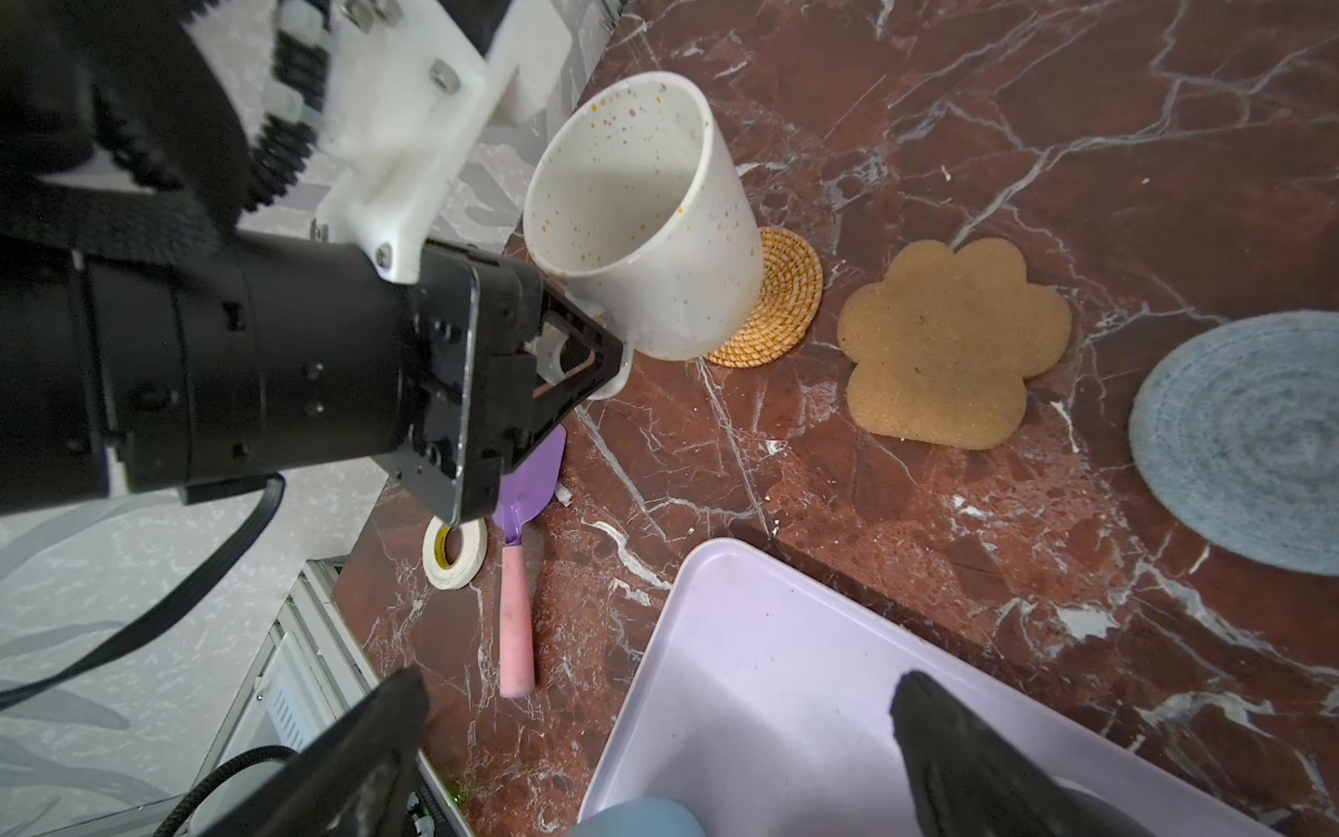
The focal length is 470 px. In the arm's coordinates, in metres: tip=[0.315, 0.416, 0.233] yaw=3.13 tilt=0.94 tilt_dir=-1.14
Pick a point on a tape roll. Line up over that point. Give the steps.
Tape roll: pixel (448, 573)
Where the gripper would land: (837, 633)
Error right in the picture ≈ -0.322 m
Error up in the picture ≈ 0.042 m
Picture right, in the arm's axes = (cos(yaw), sin(yaw)) = (cos(3.13), sin(3.13)) = (-1.000, 0.012)
Picture up, in the arm's axes = (-sin(yaw), cos(yaw)) = (-0.012, -1.000)
Move = error right × picture right + error up × picture up = -0.322 × (-1.000, 0.012) + 0.042 × (-0.012, -1.000) = (0.321, -0.046) m
Target = tip + move = (0.315, 0.416) + (0.321, -0.046) = (0.636, 0.370) m
Distance to move = √(0.321² + (-0.046)²) = 0.324 m
Lined up before the move (within 0.02 m)? 0.324 ≥ 0.02, so no
